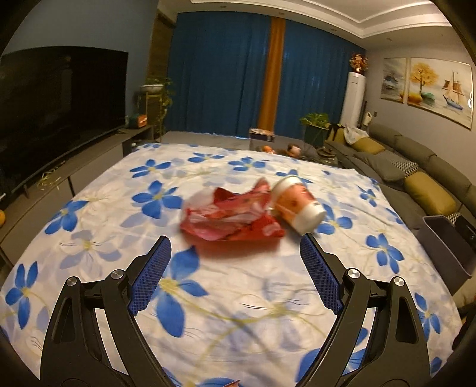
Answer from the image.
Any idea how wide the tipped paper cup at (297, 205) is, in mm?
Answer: 57 mm.
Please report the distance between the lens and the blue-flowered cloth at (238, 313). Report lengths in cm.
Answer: 15.4 cm.
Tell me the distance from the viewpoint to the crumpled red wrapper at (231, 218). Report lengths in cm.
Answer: 22.0 cm.
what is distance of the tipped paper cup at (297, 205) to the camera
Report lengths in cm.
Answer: 25.3 cm.
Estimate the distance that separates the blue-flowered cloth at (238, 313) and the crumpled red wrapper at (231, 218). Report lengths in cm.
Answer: 11.2 cm.
